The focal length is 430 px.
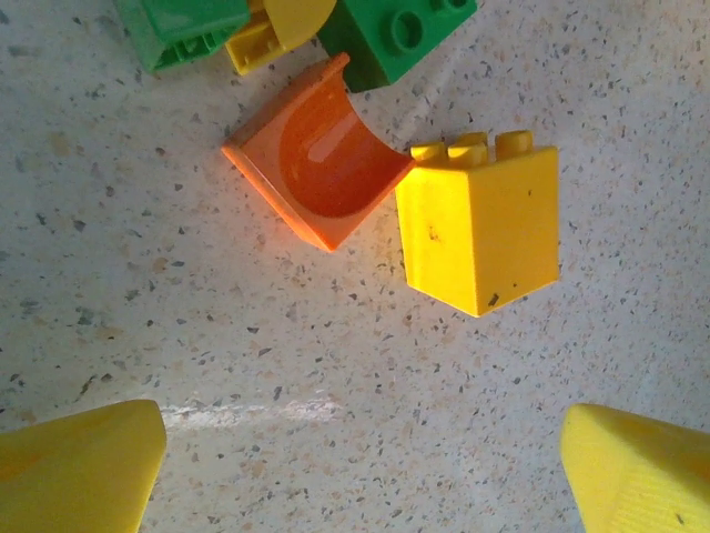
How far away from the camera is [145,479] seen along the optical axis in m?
0.09

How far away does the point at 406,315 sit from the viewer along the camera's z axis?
14.1cm

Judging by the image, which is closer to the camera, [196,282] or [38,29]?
[38,29]

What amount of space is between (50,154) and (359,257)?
0.08 metres

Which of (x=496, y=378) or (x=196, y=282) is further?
(x=496, y=378)

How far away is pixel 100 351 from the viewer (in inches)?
3.94

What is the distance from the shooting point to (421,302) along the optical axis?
143 mm

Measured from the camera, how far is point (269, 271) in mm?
115

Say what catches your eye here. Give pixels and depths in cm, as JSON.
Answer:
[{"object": "yellow brick", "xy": [479, 228], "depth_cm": 10.5}]

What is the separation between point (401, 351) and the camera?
0.471 ft

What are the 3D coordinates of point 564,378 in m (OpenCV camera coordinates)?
(0.094, 0.051, 0.194)

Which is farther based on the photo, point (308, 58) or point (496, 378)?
point (496, 378)

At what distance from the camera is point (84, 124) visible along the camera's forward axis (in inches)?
3.48

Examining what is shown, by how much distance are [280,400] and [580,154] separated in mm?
140

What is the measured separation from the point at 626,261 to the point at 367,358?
13.6 centimetres

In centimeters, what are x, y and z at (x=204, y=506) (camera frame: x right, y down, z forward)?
(-4.3, 6.9, 12.2)

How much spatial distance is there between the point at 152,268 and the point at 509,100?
11.9 cm

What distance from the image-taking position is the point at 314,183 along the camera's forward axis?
99 millimetres
